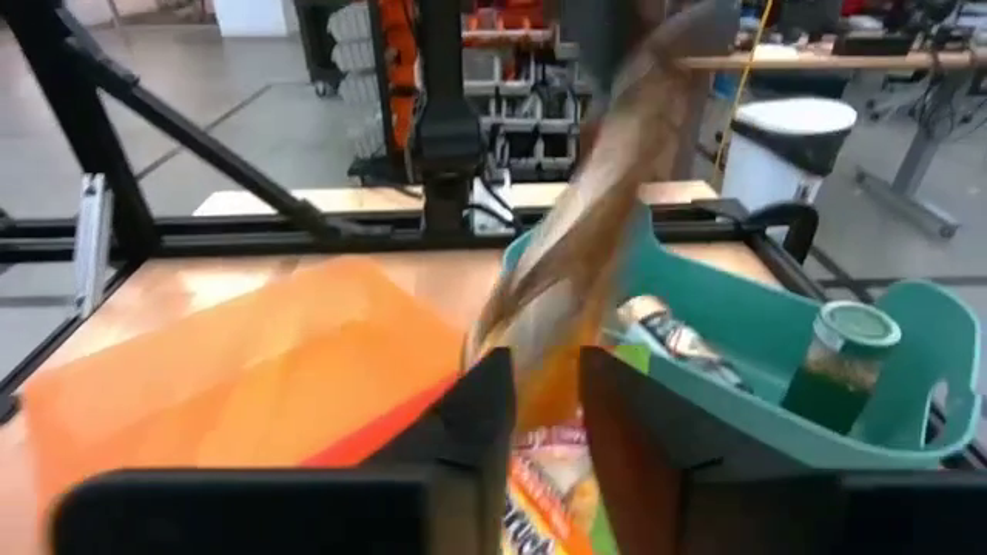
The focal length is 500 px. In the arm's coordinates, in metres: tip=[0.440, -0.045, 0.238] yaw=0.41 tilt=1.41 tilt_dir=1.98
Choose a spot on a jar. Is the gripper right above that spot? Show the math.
Jar: at (841, 363)
Going straight down, the gripper lands: below the picture
Error right in the picture ≈ 0.202 m
Error up in the picture ≈ 0.153 m
Picture right, in the arm's axes = (cos(yaw), sin(yaw)) = (cos(0.41), sin(0.41)) = (0.917, 0.399)
Picture up, in the arm's axes = (-sin(yaw), cos(yaw)) = (-0.399, 0.917)
Move = error right × picture right + error up × picture up = 0.202 × (0.917, 0.399) + 0.153 × (-0.399, 0.917) = (0.124, 0.221) m
Target = tip + move = (0.440, -0.045) + (0.124, 0.221) = (0.564, 0.176) m
Length of the move = √(0.124² + 0.221²) = 0.253 m
Lined up (within 0.02 m)? 0.253 ≥ 0.02, so no
